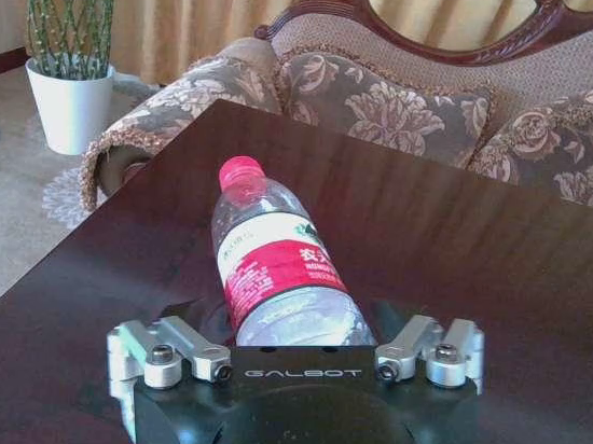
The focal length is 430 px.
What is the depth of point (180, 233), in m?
0.31
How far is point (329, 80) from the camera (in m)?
1.32
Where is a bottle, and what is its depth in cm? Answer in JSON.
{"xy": [286, 297], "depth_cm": 19.3}
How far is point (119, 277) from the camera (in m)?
0.27
